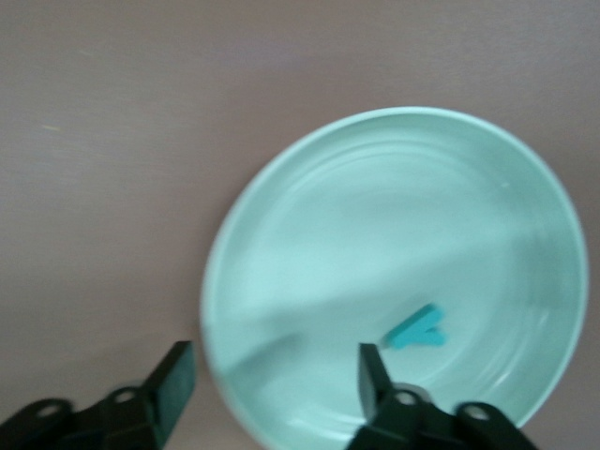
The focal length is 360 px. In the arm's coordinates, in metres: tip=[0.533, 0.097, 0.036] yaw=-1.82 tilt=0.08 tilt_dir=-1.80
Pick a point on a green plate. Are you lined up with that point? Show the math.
Green plate: pixel (398, 210)
Spot straight below the gripper: (276, 330)
Offset right in the picture ≈ 0.067 m
Offset up in the picture ≈ 0.064 m
Picture right, in the arm's axes = (cos(yaw), sin(yaw)) = (cos(-1.82), sin(-1.82)) = (-0.247, -0.969)
Picture up, in the arm's axes = (-sin(yaw), cos(yaw)) = (0.969, -0.247)
Move = offset right × picture right + offset up × picture up = 0.067 × (-0.247, -0.969) + 0.064 × (0.969, -0.247) = (0.045, -0.081) m
Goal = tip + move = (0.533, 0.097) + (0.045, -0.081) = (0.578, 0.016) m
Length of the move = √(0.045² + (-0.081)²) = 0.093 m
Lined up (within 0.02 m)? 0.093 ≥ 0.02, so no
